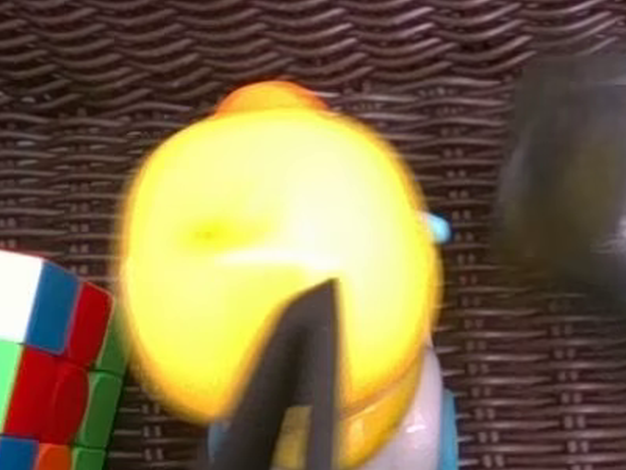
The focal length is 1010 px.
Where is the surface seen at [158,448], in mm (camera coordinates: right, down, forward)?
(-40, 56, 263)

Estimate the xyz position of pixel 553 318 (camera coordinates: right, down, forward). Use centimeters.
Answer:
(6.1, 2.1, 25.1)

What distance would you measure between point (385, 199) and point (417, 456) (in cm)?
7.7

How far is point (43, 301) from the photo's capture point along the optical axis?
0.215m

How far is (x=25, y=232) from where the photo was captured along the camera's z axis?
28.7cm

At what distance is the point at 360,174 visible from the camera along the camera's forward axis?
0.151 m

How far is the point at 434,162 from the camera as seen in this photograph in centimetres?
26.8

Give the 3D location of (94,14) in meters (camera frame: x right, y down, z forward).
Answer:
(-0.052, -0.053, 0.261)

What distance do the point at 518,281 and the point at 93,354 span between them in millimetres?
105

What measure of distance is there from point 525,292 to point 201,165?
0.127 meters

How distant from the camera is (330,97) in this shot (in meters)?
0.281

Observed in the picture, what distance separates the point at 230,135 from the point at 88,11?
0.401 ft

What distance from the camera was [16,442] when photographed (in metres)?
0.212

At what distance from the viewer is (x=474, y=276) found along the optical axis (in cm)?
25.8

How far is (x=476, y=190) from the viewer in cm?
26.4

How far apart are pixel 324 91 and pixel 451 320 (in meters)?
0.073

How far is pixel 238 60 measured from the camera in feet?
0.900
